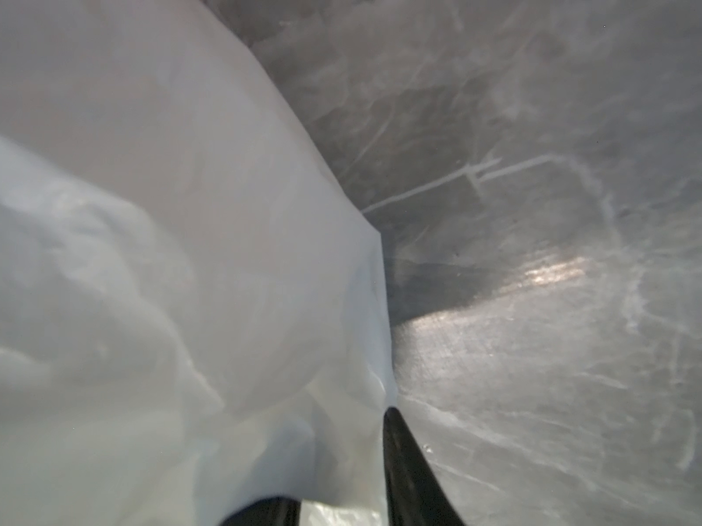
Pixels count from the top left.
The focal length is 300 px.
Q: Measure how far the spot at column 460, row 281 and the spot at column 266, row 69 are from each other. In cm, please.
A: 9.3cm
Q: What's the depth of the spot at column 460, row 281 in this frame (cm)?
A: 10.5cm
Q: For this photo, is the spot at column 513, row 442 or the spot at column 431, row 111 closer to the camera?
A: the spot at column 431, row 111
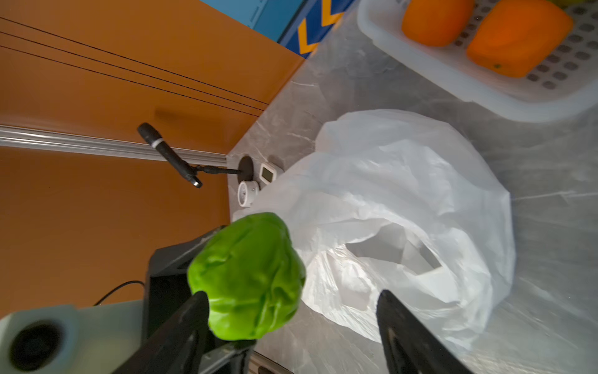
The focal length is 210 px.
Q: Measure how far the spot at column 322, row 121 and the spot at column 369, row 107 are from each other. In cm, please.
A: 12.1cm
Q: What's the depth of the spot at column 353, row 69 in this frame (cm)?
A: 42.2cm
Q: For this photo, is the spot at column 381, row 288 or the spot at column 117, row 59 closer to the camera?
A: the spot at column 381, row 288
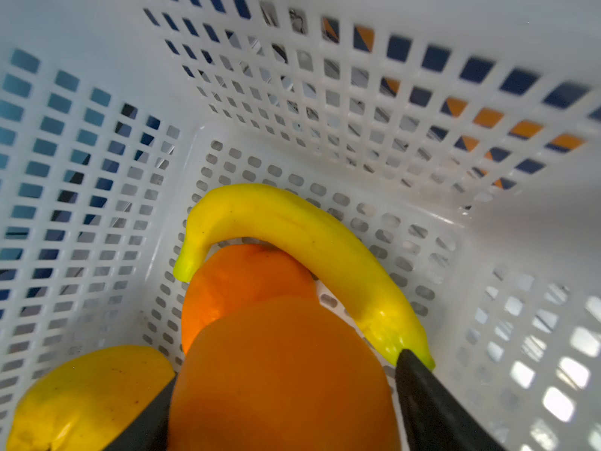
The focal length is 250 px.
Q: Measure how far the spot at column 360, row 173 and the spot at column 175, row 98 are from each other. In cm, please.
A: 12.2cm
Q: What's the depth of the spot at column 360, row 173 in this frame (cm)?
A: 14.3cm
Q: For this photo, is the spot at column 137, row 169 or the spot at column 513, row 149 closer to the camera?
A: the spot at column 513, row 149
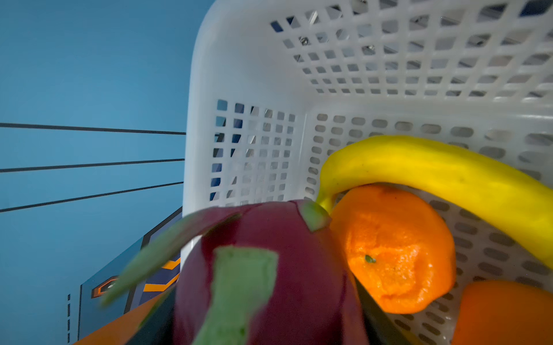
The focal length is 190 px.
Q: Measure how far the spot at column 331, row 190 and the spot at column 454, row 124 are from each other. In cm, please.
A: 8.7cm
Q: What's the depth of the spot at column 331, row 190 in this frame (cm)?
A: 14.1cm
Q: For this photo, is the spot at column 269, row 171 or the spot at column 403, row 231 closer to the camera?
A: the spot at column 403, row 231
